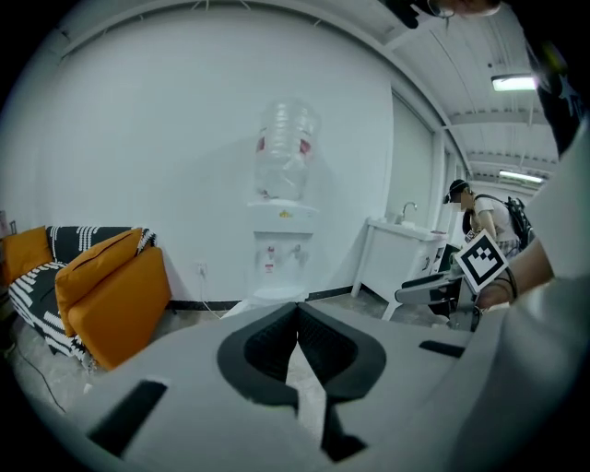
Of point (197, 258) and point (250, 300), the one in front from the camera's view is point (250, 300).
In the depth comparison of point (337, 155) and point (377, 256), the closer one is point (337, 155).
From where the picture was taken, point (362, 202) is about 109 centimetres away.
Point (349, 221) sits 110 centimetres from the camera.
In this image, the depth of point (229, 205) is roughly 78 centimetres.
The 3D distance between point (362, 202) and point (349, 221) comes to 21 centimetres.
